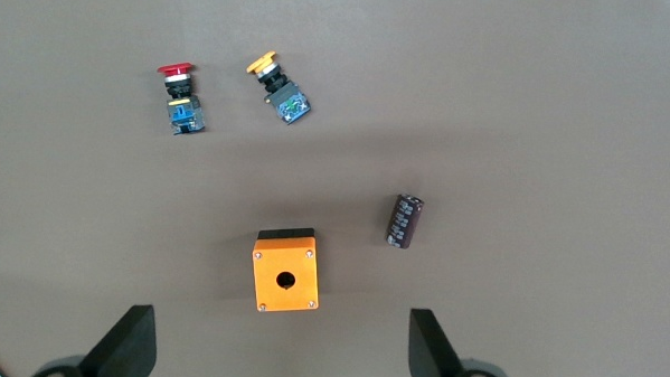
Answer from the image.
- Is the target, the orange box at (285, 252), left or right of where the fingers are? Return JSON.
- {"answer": "left"}
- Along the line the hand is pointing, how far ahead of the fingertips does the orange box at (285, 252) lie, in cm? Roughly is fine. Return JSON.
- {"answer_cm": 33}
